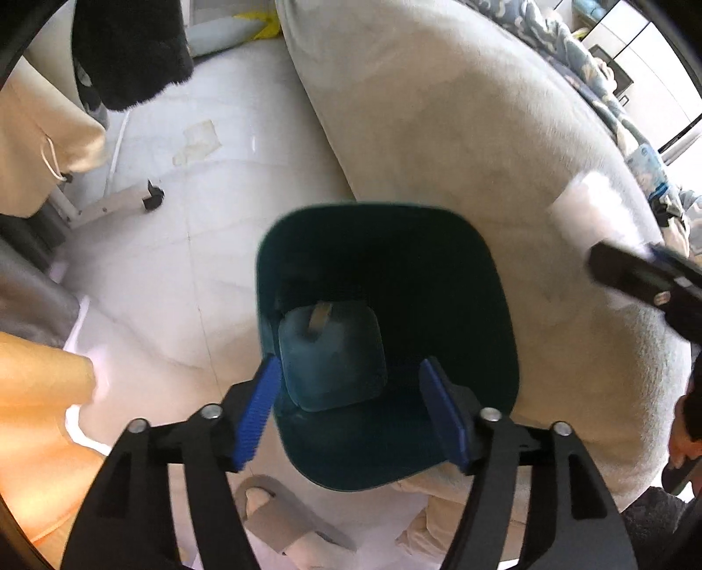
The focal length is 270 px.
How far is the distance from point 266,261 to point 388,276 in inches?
8.87

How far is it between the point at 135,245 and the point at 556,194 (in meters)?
0.64

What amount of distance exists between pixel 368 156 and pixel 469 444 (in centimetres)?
40.0

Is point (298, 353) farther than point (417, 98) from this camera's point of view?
Yes

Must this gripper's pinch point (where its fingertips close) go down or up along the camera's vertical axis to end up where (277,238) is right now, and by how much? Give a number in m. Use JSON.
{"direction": "up", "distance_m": 0.076}

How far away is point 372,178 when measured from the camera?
385 mm

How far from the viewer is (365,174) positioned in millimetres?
401

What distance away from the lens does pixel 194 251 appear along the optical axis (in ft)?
1.46

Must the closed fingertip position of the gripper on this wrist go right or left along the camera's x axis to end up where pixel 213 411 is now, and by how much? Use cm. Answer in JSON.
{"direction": "left", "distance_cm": 4.3}

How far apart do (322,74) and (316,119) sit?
18.0cm

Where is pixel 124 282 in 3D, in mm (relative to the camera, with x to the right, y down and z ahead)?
(-429, -16, 385)

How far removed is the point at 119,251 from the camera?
0.40 meters

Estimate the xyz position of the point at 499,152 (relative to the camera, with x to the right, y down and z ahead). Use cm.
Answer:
(13.8, -12.6, 19.5)

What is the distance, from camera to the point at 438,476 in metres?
0.23

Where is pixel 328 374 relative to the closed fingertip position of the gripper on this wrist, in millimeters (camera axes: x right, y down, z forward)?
(-33, 106, 307)

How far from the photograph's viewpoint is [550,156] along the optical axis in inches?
6.15

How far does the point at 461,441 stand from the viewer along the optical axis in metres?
0.07

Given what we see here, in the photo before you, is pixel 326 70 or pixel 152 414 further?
pixel 326 70

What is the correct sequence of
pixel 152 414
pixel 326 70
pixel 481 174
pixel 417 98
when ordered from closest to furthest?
pixel 481 174 → pixel 417 98 → pixel 152 414 → pixel 326 70

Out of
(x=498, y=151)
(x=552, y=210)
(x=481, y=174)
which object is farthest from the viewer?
(x=481, y=174)

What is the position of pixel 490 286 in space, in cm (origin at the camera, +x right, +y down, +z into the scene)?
(14.2, -0.4, 24.3)

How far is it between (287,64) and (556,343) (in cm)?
104.9

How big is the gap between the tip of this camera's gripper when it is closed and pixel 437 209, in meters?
0.18

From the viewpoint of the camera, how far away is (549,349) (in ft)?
0.61

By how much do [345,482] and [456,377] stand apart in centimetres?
19.7

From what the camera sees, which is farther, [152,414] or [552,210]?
[152,414]

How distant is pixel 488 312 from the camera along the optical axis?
24.9 centimetres
